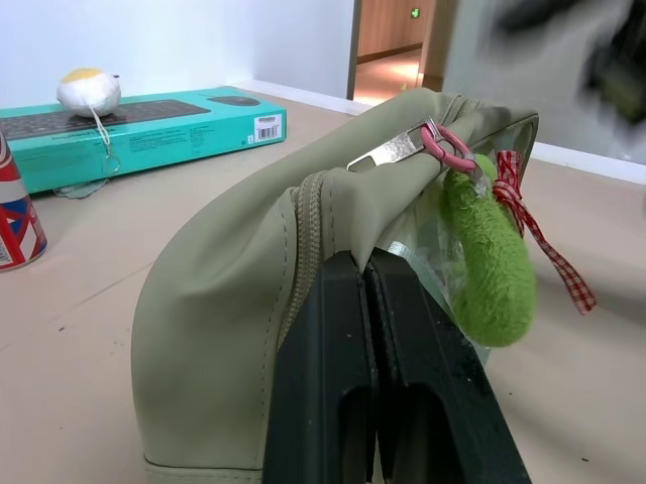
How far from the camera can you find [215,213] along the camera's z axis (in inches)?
4.35

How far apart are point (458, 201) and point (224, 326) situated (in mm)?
80

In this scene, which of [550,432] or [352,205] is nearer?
[352,205]

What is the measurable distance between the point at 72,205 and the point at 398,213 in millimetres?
398

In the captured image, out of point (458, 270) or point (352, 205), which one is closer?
point (352, 205)

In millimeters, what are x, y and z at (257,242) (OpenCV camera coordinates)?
(-17, 1, 101)

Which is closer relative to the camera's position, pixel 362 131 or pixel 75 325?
pixel 362 131

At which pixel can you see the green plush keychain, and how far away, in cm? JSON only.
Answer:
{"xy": [491, 265], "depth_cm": 11.3}

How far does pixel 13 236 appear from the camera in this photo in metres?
0.297

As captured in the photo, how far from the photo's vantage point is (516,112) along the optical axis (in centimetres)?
15.4

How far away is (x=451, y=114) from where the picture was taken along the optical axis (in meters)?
0.148

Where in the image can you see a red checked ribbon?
(540, 237)

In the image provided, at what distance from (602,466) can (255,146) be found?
1.551 ft

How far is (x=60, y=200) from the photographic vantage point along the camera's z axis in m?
0.400

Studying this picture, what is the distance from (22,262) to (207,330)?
28.8 cm

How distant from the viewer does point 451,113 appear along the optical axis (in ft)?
0.488

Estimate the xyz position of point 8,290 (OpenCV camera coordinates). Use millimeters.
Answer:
(-231, 39, 287)

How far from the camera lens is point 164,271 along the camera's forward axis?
0.107 m

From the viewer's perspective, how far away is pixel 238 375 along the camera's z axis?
0.352 feet
